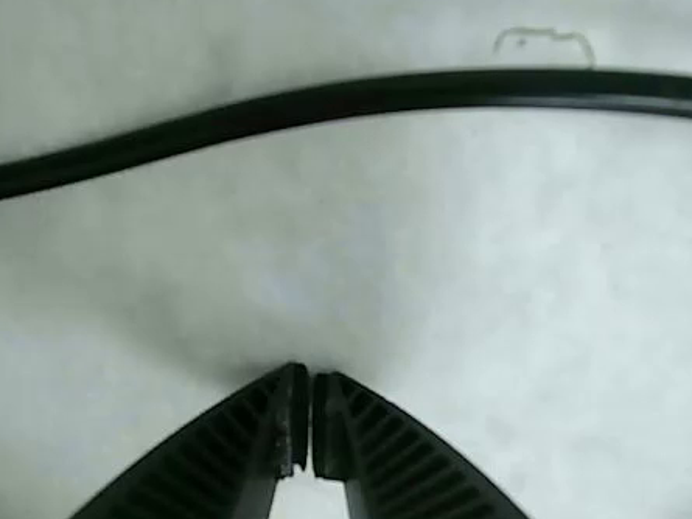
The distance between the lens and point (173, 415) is 14.4 centimeters.
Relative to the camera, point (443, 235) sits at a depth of 12.7 centimeters.
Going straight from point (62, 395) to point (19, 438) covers 1.6 centimeters.
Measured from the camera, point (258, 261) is 13.0 centimeters away.
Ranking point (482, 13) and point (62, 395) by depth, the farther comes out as point (62, 395).
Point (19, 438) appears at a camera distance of 14.7 centimeters.
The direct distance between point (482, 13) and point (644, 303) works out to 6.2 centimeters.
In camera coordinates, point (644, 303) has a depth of 13.3 centimeters.
